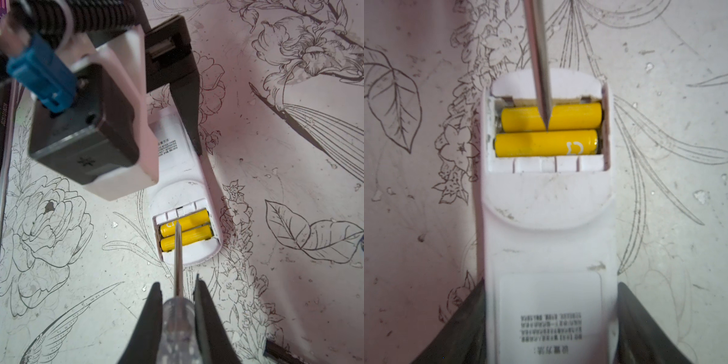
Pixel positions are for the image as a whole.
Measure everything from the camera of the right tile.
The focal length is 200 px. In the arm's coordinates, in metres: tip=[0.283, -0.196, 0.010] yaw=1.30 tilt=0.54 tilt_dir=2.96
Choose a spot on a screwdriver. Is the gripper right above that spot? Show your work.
Screwdriver: at (539, 63)
Spot straight below the gripper: (549, 296)
Offset right in the picture ≈ 0.000 m
Offset up in the picture ≈ 0.079 m
Picture right, in the arm's axes = (cos(yaw), sin(yaw)) = (cos(1.30), sin(1.30)) = (0.267, 0.964)
Picture up, in the arm's axes = (-sin(yaw), cos(yaw)) = (-0.964, 0.267)
Move = offset right · picture right + offset up · picture up = 0.000 · (0.267, 0.964) + 0.079 · (-0.964, 0.267) = (-0.076, 0.021) m
Goal = tip + move = (0.283, -0.196) + (-0.076, 0.021) = (0.207, -0.175) m
Length of the move = √((-0.076)² + 0.021²) = 0.079 m
Lined up (within 0.02 m)? 0.079 ≥ 0.02, so no
